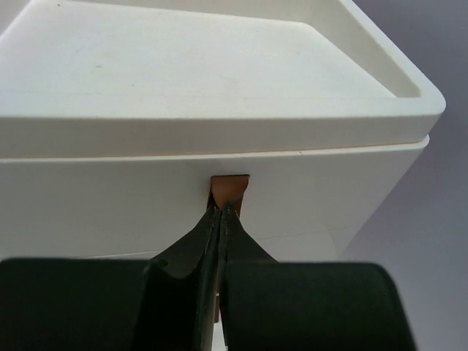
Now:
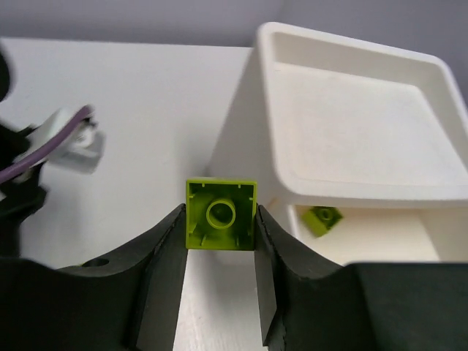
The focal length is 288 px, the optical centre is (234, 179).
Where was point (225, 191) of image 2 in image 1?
moved
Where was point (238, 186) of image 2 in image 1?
moved
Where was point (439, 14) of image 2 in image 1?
out of view
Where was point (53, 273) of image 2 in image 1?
on the gripper
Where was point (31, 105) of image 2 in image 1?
out of view
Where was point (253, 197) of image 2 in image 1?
moved
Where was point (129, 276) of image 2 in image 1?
on the gripper
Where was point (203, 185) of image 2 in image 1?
moved
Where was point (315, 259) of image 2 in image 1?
on the gripper
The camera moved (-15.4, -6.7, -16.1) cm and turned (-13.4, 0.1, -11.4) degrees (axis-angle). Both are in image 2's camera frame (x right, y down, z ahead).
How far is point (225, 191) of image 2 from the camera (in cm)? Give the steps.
In image 1: it moved, so can't triangulate
Depth by eye ≈ 13.6 cm
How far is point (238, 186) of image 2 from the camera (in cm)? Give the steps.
In image 1: it moved, so can't triangulate
Depth by eye ≈ 13.3 cm
